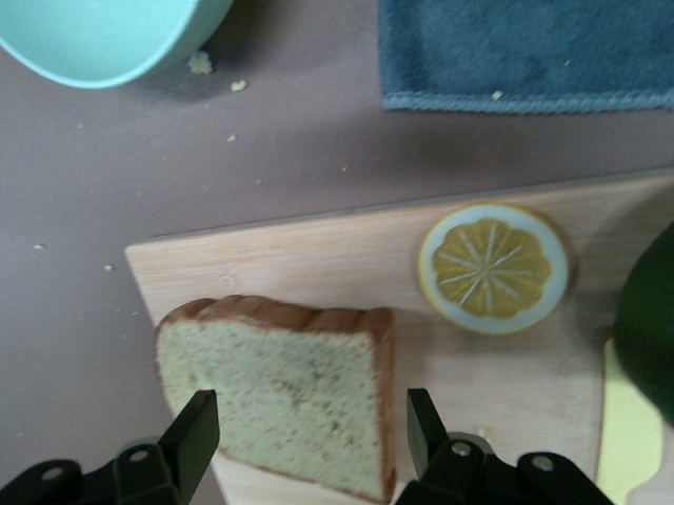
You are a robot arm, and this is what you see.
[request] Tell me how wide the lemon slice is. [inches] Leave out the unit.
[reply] 2.3
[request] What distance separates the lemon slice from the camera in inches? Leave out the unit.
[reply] 6.6
